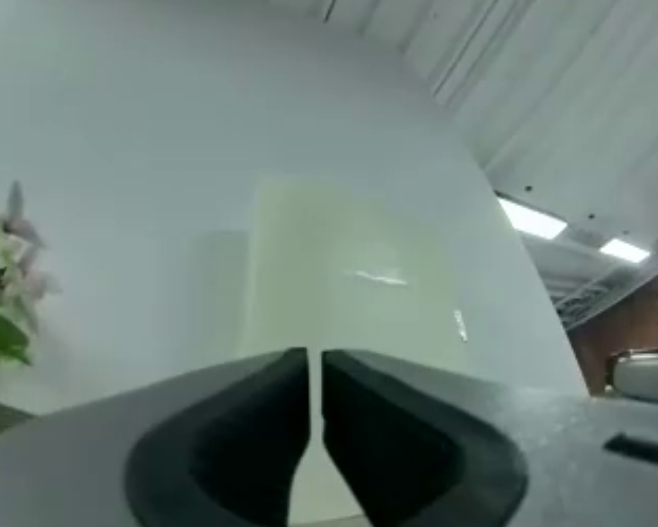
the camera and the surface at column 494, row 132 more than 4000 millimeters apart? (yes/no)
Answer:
No.
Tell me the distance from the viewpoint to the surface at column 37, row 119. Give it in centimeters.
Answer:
35.2 centimeters.
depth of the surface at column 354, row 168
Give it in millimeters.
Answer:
616 millimeters.
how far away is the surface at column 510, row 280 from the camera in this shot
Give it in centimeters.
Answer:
61.8 centimeters.
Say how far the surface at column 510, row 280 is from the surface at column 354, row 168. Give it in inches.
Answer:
15.7 inches.
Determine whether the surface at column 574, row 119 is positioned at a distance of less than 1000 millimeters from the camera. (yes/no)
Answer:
No.
